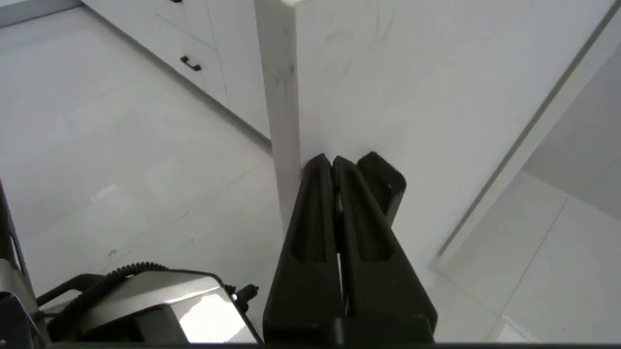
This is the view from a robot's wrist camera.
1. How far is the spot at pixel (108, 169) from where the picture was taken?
approx. 102.3 centimetres
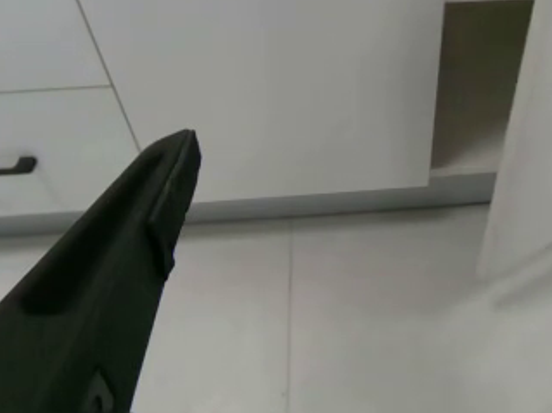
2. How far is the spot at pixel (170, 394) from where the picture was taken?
approx. 77.0 centimetres
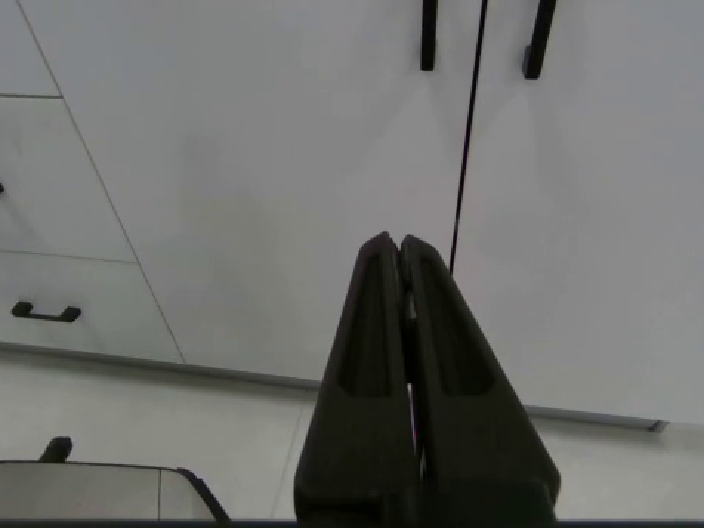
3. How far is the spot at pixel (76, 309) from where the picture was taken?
approx. 69.3 centimetres
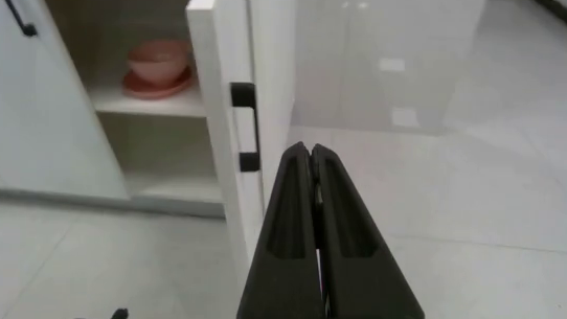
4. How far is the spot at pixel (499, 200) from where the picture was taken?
approx. 101.7 centimetres
